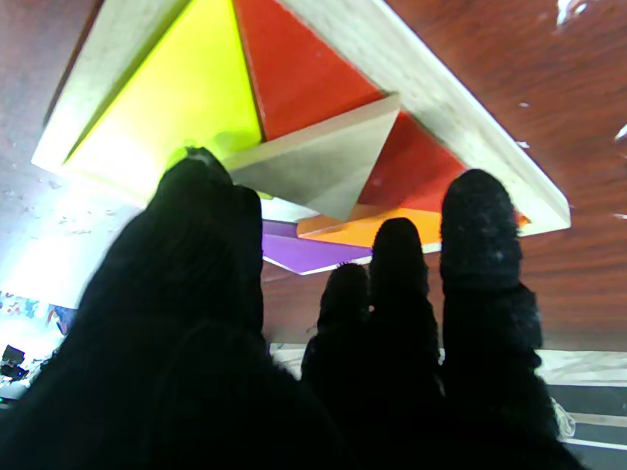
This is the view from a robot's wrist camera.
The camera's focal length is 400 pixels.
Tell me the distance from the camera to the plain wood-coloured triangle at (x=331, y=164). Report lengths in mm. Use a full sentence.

Measured from the camera, the plain wood-coloured triangle at (x=331, y=164) is 119 mm away.

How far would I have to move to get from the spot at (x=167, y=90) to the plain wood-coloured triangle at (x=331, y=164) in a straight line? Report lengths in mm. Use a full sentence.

Measured point to point, the spot at (x=167, y=90) and the plain wood-coloured triangle at (x=331, y=164) are 51 mm apart.

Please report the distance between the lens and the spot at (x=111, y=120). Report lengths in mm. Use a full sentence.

In camera coordinates, the spot at (x=111, y=120) has a depth of 125 mm.

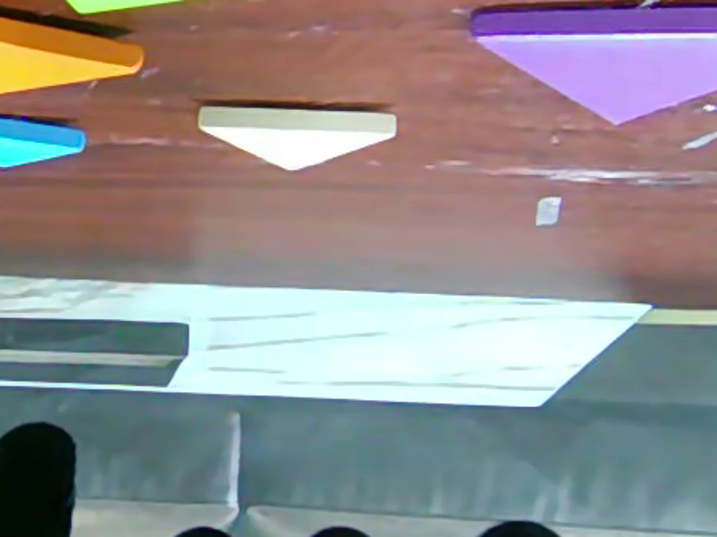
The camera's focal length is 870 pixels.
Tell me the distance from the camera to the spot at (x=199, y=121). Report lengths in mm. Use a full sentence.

Measured from the camera, the spot at (x=199, y=121) is 311 mm away.

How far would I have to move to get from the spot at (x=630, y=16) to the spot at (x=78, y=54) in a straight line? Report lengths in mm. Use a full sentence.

Measured point to point, the spot at (x=630, y=16) and the spot at (x=78, y=54) are 147 mm apart.

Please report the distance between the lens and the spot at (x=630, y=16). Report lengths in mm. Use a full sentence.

In camera coordinates, the spot at (x=630, y=16) has a depth of 258 mm.

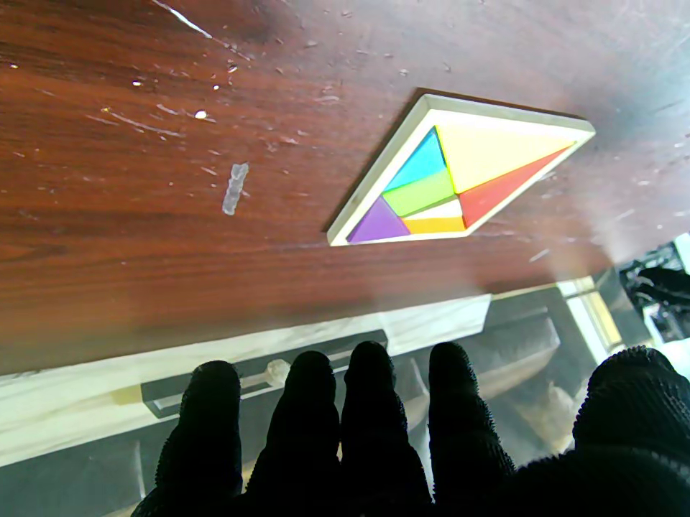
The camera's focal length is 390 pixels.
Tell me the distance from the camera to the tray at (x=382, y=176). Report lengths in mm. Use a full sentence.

Measured from the camera, the tray at (x=382, y=176) is 267 mm away.

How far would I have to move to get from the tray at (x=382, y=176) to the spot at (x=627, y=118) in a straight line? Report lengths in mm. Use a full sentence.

Measured point to point, the tray at (x=382, y=176) and the spot at (x=627, y=118) are 206 mm apart.

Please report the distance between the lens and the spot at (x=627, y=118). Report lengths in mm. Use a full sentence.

In camera coordinates, the spot at (x=627, y=118) has a depth of 292 mm.

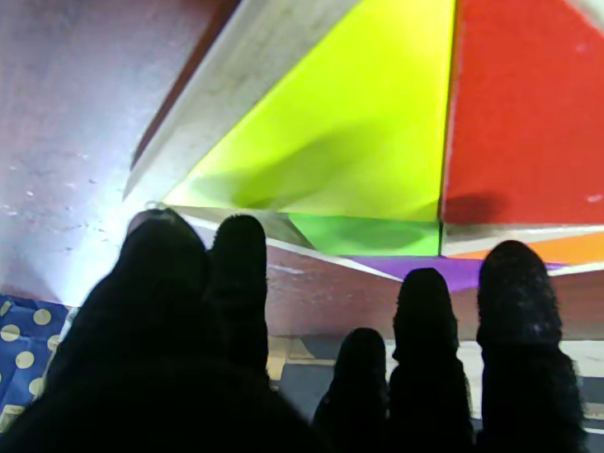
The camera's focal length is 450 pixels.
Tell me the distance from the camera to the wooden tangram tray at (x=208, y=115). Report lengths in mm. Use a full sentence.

Measured from the camera, the wooden tangram tray at (x=208, y=115) is 100 mm away.

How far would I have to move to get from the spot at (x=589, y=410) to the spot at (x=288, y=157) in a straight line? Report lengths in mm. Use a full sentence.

Measured point to point, the spot at (x=589, y=410) and the spot at (x=288, y=157) are 489 mm apart.

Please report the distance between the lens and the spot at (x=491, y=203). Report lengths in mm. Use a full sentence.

In camera coordinates, the spot at (x=491, y=203) has a depth of 123 mm.

